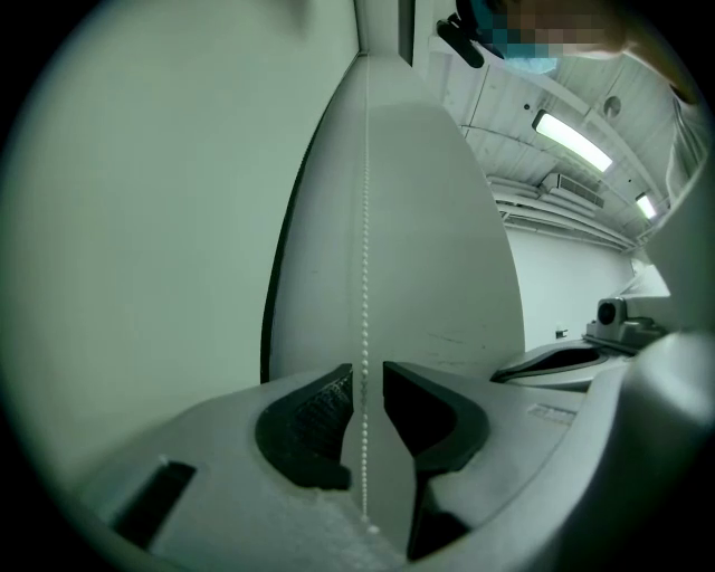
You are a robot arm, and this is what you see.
Along the viewing direction, how far away is point (459, 360)?
11.4 cm

What's the spatial distance between point (333, 225) and point (398, 149)?
13.8 cm

Out of point (333, 225) and point (453, 321), which one is the farther away?
point (333, 225)

please estimate depth for point (398, 149)
17.6 cm

What's the depth to point (467, 226)?
14.1 cm

